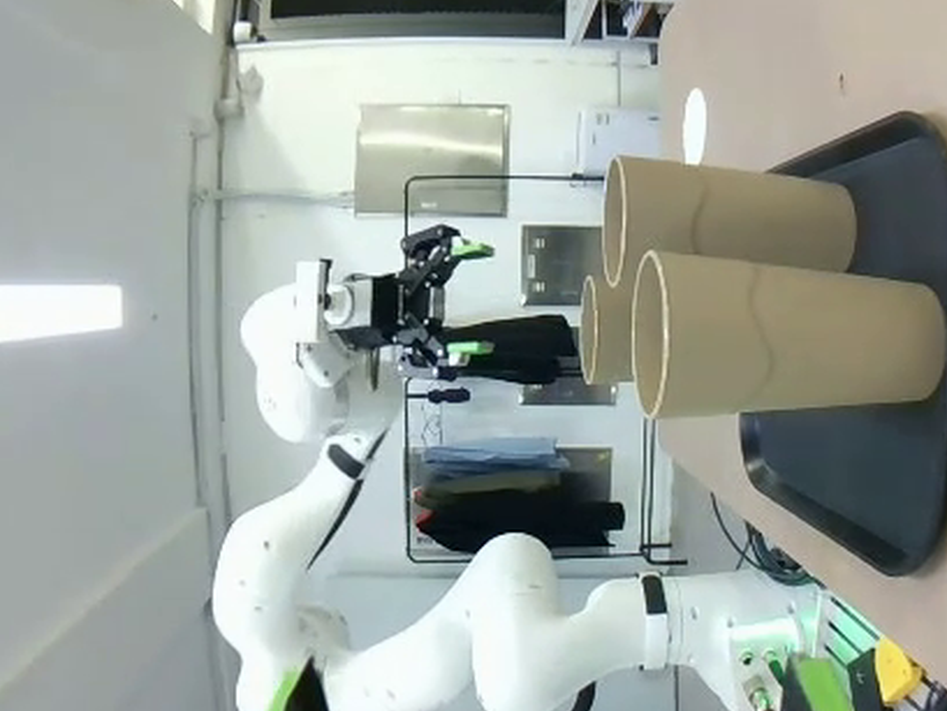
Which of the cup located at (730, 339) and the black tray located at (864, 473) is at the greater distance from the camera?

black tray

What's the minimum gripper opening that fits around the cup located at (730, 339)? Report lengths in meters. Round it. Number only.

0.07

Compute the norm of the vector from the black tray located at (864, 473) to the cup located at (730, 339). Report lengths in meters. Round it. Number only.

0.18

